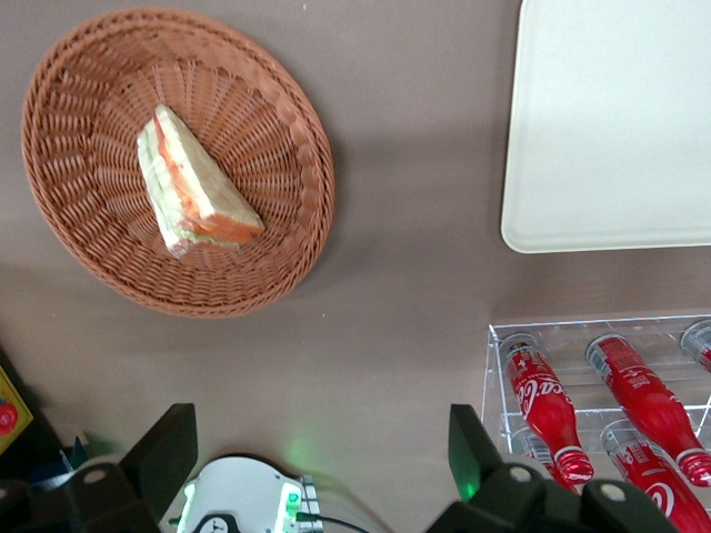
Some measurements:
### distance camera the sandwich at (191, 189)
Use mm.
355 mm

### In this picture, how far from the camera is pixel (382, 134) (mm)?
430 mm

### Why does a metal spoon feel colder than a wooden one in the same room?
Metal conducts heat away from your hand faster than wood does.

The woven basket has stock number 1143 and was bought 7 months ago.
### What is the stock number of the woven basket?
1143

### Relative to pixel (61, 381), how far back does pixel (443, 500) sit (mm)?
93 mm

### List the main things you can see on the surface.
Wicker basket, sandwich, white tray, clear bin, red bottles

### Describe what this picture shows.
A robot gripper's camera looks down on a grey-brown surface with a sandwich wedge in a round woven basket, a white tray, and a clear bin of red bottles.

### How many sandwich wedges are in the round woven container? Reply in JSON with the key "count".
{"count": 1}

